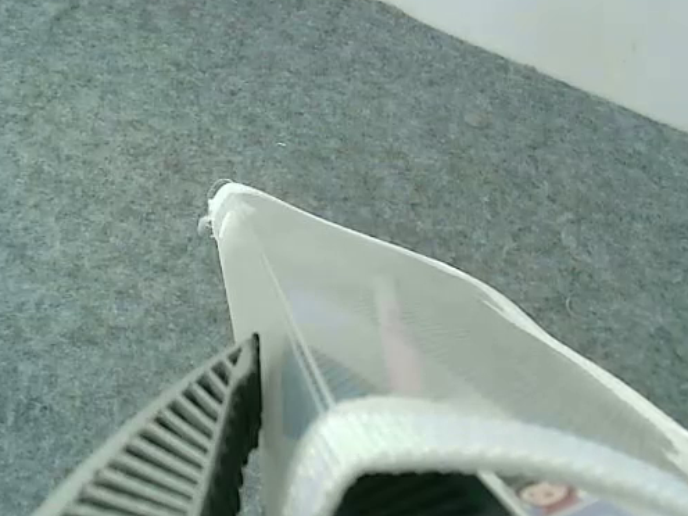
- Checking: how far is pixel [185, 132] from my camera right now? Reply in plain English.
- 32.9 centimetres or so.
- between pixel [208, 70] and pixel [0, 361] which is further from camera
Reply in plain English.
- Pixel [208, 70] is the more distant one.
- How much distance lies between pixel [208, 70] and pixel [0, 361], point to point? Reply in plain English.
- Around 18.9 centimetres, point to point.
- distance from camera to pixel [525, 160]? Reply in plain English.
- The depth is 35.7 centimetres.
